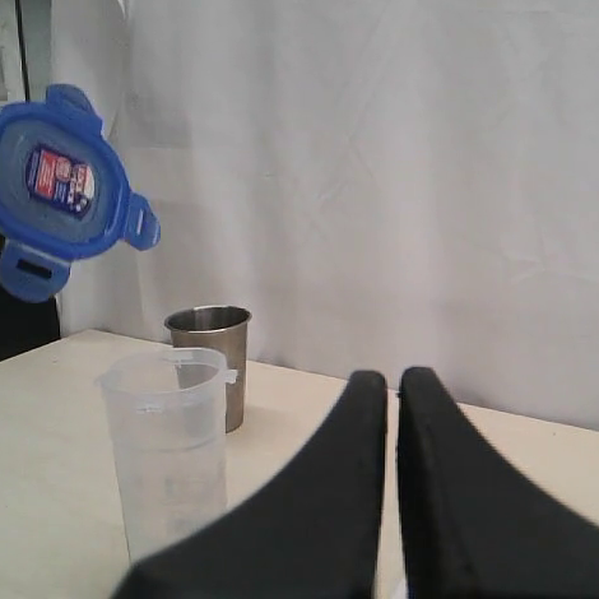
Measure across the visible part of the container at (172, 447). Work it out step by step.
Physical size ≈ 7.1 cm
Edges: (115, 461), (224, 443)
Size in the image = √((224 - 115)² + (461 - 443)²) = 110 px
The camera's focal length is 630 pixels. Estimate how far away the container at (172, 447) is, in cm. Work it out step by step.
Distance = focal length × physical size / size in the image = 630 × 7.1 / 110 = 40.7 cm
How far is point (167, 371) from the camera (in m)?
0.46
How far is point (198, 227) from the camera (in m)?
0.89
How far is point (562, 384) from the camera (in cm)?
75.4
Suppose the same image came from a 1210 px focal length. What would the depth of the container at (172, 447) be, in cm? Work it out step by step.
Distance = focal length × physical size / size in the image = 1210 × 7.1 / 110 = 78.1 cm
